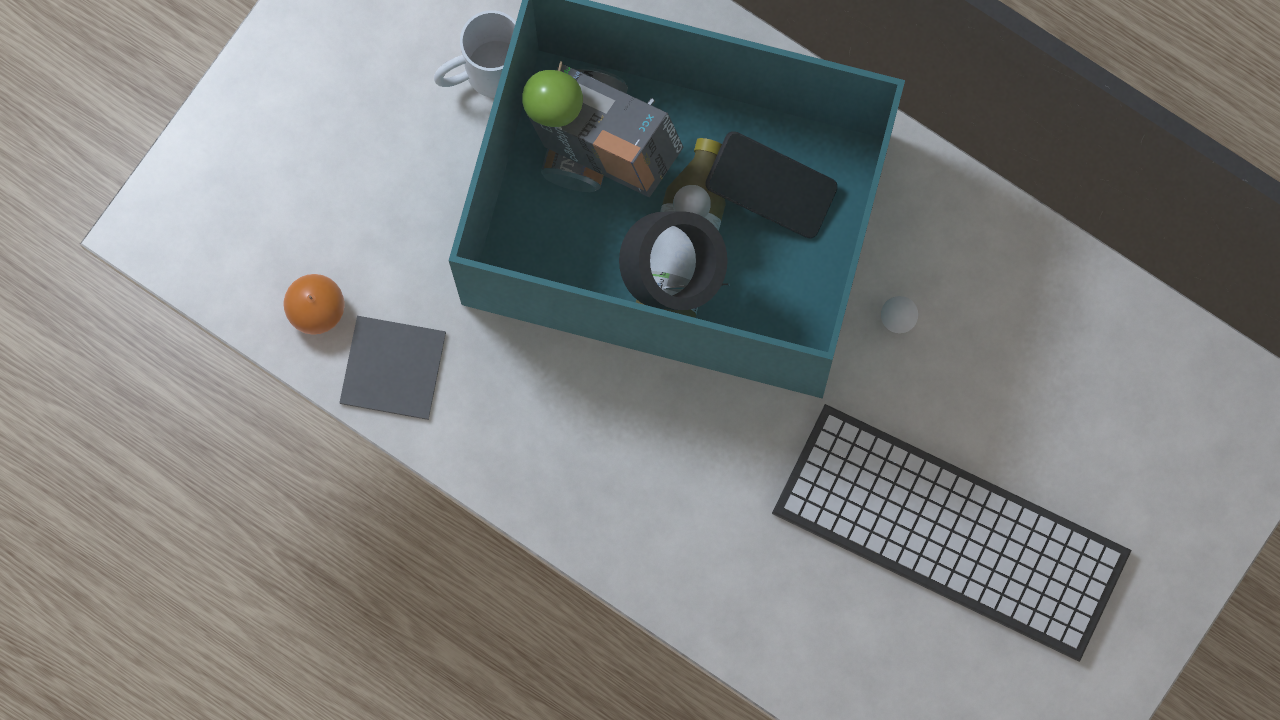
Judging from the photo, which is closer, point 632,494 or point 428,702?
point 632,494

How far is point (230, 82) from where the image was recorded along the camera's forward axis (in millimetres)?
3668

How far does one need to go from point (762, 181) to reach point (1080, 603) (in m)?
0.558

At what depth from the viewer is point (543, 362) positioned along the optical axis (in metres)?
3.607

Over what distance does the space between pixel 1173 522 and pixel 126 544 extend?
56.94 inches

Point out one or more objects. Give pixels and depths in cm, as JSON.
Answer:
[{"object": "box", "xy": [616, 136], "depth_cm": 347.2}, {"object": "tile", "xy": [392, 367], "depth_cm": 360.0}]

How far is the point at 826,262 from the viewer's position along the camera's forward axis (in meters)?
3.622

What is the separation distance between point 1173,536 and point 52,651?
4.995ft

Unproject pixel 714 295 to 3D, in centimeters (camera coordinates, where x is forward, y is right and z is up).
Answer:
(361.6, 8.0, 6.9)

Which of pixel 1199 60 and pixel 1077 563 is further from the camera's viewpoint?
pixel 1199 60

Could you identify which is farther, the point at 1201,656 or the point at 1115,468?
the point at 1201,656

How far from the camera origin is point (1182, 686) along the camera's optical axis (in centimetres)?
428.8

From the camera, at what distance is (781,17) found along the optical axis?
13.156 feet

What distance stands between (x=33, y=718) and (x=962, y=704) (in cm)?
134.9

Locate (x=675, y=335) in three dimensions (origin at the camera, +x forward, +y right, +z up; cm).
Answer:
(347.2, 3.7, 2.5)

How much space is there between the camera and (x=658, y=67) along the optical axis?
3608 mm

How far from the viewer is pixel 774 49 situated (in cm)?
344.2

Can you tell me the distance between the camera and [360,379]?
359.8cm
